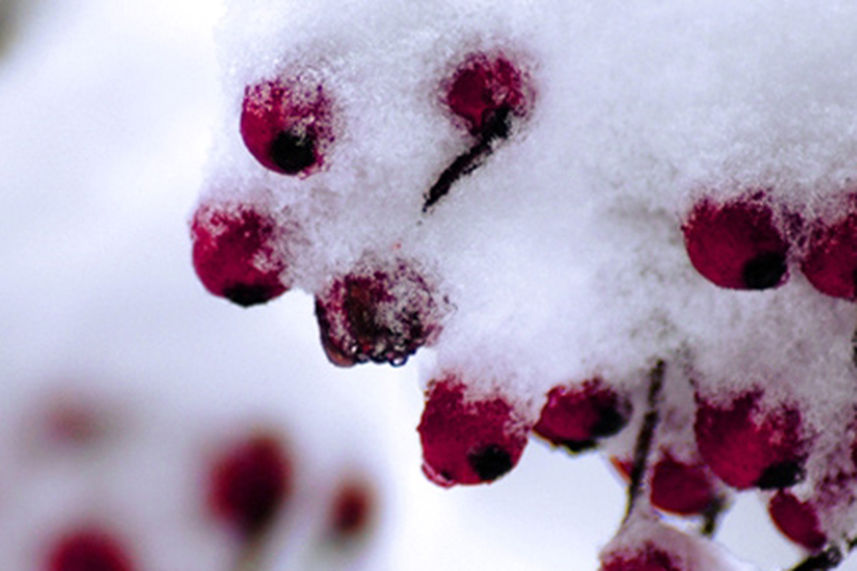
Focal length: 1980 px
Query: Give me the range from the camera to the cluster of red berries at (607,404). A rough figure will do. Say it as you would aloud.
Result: One hundred fifty-two millimetres
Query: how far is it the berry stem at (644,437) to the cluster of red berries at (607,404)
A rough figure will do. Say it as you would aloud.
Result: Four millimetres
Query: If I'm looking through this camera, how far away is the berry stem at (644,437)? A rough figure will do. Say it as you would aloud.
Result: One hundred fifty-two millimetres
